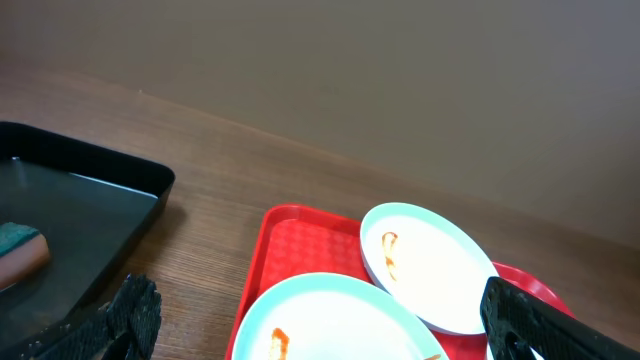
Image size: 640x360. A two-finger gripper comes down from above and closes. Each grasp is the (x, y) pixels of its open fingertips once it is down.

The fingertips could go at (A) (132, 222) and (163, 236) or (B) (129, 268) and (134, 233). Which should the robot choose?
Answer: A

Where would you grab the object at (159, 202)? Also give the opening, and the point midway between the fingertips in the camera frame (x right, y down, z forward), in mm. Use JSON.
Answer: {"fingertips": [[116, 245], [146, 254]], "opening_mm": 27, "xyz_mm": [-164, 60, 279]}

